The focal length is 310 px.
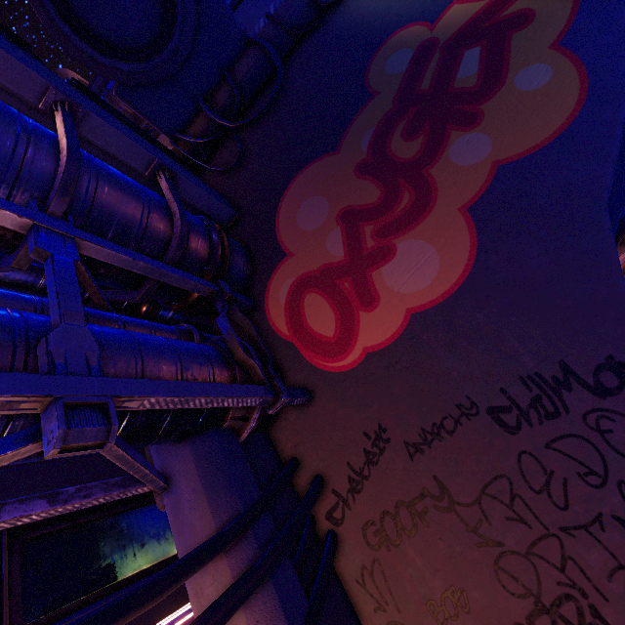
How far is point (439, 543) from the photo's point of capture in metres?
3.81

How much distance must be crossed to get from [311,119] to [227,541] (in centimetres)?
738

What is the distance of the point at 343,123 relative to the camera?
6180 millimetres

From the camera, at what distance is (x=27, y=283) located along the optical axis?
4895 mm

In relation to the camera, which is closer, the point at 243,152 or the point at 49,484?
the point at 49,484

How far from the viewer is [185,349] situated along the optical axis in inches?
158

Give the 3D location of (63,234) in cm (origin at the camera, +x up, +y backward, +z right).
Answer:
(86, -346, -275)

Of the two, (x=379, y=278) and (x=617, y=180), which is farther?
(x=617, y=180)

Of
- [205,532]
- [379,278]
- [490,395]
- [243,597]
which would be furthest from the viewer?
[379,278]

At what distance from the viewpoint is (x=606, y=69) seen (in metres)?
4.08

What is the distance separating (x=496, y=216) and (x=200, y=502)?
5320 millimetres

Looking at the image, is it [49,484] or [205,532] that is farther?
[49,484]

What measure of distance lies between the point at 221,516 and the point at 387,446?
2.28 meters

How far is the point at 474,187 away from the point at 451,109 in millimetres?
1518

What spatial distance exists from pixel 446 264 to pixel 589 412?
2374 mm

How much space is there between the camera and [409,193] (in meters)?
5.10

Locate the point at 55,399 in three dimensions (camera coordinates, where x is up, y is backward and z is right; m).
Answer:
(-0.60, -2.13, -1.76)

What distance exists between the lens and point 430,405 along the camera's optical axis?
4.22 m

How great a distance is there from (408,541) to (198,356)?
3.59 metres

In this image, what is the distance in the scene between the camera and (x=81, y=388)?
2330 mm

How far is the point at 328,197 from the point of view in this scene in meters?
5.93

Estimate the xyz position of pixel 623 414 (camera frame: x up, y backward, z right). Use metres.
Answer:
(-1.07, -3.27, 3.25)

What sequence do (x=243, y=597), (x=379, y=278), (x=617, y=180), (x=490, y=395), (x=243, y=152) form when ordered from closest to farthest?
(x=243, y=597) < (x=490, y=395) < (x=379, y=278) < (x=617, y=180) < (x=243, y=152)
